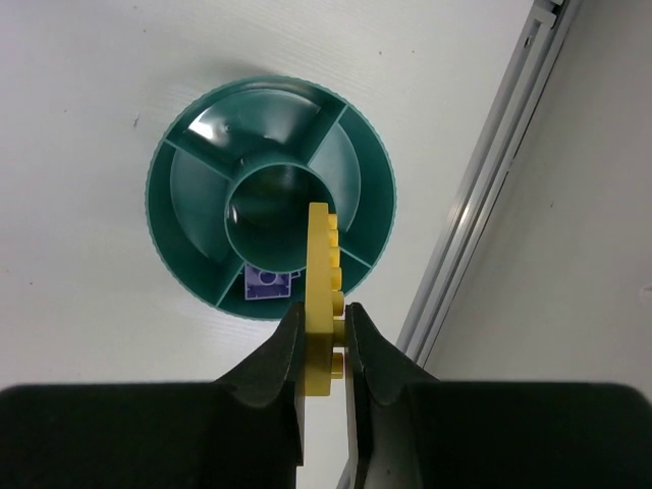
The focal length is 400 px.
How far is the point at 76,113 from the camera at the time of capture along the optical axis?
0.280 m

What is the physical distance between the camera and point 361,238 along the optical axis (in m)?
0.295

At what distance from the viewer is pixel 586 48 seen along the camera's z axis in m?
0.348

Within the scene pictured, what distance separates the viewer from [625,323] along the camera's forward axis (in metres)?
0.270

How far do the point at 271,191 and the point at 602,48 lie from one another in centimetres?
30.3

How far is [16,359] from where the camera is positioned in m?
0.327

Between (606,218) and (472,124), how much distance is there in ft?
0.427

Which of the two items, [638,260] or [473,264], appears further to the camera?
[473,264]

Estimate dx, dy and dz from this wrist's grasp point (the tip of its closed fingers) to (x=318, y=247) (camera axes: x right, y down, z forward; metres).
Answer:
(-0.003, -0.023, 0.010)

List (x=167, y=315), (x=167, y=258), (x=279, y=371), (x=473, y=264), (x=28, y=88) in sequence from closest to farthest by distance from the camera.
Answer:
(x=279, y=371), (x=167, y=258), (x=28, y=88), (x=167, y=315), (x=473, y=264)

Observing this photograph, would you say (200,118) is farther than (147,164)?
No

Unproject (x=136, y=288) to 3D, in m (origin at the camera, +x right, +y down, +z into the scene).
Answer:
(-0.163, 0.032, 0.330)

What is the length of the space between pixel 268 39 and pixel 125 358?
28.8 cm

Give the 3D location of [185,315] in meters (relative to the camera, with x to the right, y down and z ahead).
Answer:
(-0.128, 0.057, 0.347)

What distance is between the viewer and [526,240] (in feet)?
1.210

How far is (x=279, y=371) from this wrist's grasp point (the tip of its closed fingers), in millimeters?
68

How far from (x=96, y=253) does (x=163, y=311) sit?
7.1 cm

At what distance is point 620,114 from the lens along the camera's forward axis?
30.5 cm

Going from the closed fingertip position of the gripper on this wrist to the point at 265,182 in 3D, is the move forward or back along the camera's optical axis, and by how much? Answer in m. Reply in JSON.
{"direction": "forward", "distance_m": 0.139}

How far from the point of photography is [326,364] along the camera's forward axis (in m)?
0.128

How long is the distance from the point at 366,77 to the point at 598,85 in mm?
195

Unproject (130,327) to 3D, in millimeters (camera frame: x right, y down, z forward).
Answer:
(-173, 67, 340)

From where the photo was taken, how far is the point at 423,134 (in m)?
0.342

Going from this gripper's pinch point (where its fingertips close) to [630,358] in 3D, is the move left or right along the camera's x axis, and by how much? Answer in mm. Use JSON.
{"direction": "right", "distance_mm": 200}

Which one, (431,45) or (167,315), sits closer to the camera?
(431,45)

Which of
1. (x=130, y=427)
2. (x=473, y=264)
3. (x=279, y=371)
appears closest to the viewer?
(x=130, y=427)

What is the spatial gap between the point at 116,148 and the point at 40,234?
0.293ft
